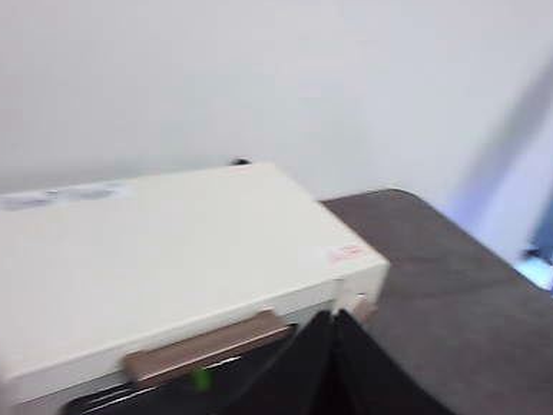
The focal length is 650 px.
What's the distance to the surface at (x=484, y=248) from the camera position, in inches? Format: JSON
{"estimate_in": 44.3}
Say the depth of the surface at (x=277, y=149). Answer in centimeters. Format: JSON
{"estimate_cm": 101.5}
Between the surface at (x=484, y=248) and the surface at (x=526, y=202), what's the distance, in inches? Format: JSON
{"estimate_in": 24.3}
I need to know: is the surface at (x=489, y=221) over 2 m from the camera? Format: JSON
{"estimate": false}
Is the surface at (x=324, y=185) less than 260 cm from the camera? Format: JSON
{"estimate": true}
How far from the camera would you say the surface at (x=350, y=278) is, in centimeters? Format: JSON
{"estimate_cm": 61.1}
